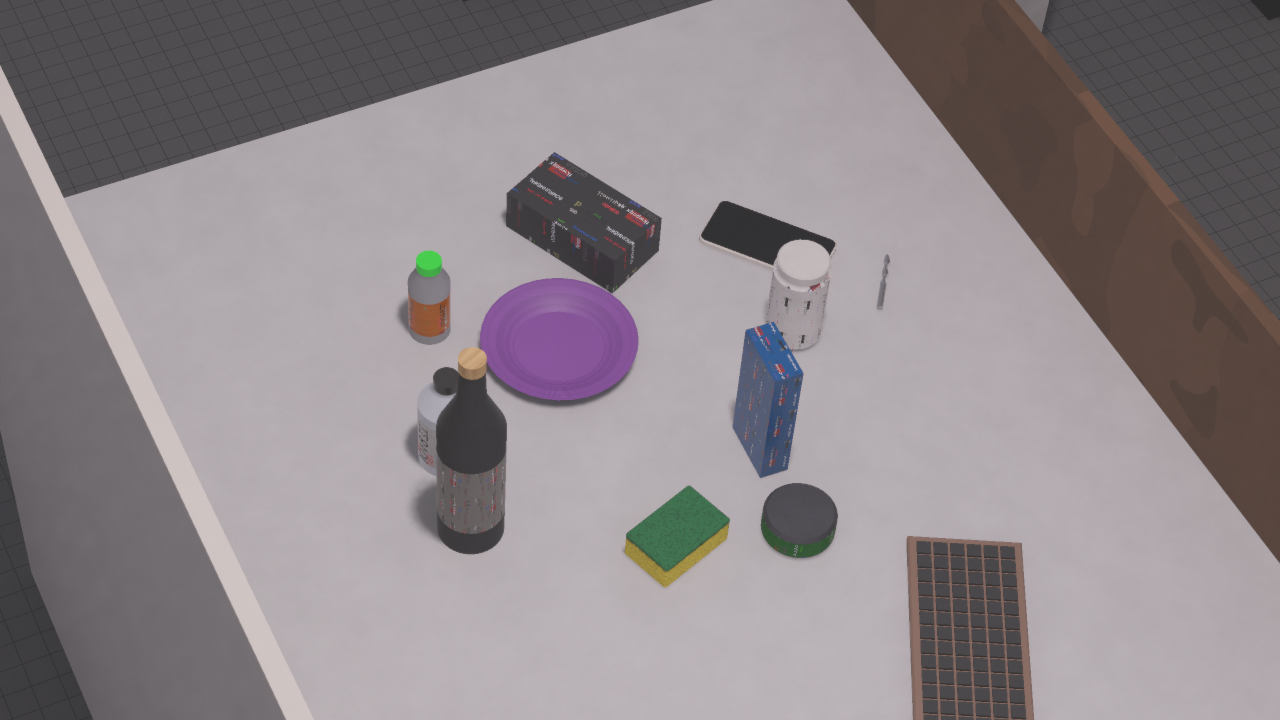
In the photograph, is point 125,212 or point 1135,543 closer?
point 1135,543

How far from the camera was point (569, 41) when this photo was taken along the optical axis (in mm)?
4526

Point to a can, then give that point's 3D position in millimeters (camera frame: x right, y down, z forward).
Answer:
[799, 520], at (179, 180, 2936)

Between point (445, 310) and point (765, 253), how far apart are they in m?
0.417

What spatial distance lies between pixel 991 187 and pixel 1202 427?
0.462 metres

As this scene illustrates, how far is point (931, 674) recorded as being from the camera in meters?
2.838

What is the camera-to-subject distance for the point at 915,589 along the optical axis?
2.911 m

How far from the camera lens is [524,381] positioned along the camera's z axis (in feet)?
10.068

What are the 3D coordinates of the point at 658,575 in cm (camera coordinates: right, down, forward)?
(2.1, 23.9, 290.3)

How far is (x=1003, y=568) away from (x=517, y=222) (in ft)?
2.443

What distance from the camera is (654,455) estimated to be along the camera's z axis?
3027 mm

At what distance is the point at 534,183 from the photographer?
3203 mm

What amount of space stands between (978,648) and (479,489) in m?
0.573

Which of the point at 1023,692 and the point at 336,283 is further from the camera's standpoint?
the point at 336,283

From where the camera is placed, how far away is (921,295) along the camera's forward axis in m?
3.205

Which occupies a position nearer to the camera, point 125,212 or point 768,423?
point 768,423

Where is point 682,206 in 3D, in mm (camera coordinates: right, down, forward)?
(53, -192, 3276)

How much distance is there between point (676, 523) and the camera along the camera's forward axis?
114.98 inches
